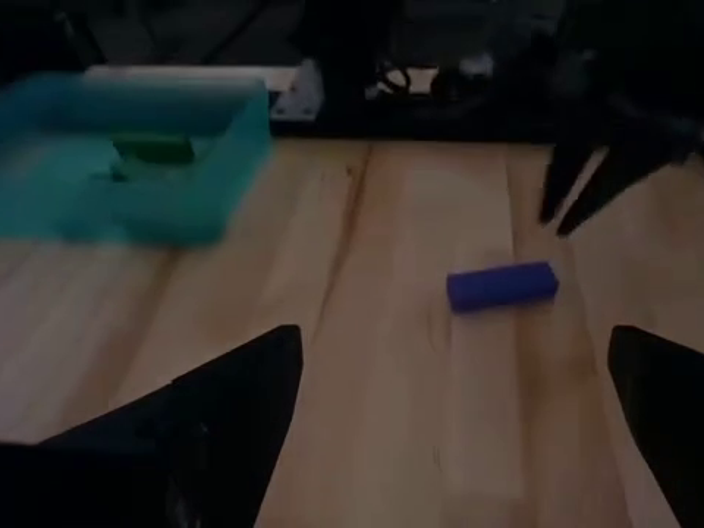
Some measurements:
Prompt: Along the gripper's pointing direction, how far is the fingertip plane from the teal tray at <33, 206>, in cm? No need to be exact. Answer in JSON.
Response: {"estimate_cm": 27}

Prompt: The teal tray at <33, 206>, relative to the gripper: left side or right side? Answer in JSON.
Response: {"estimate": "left"}

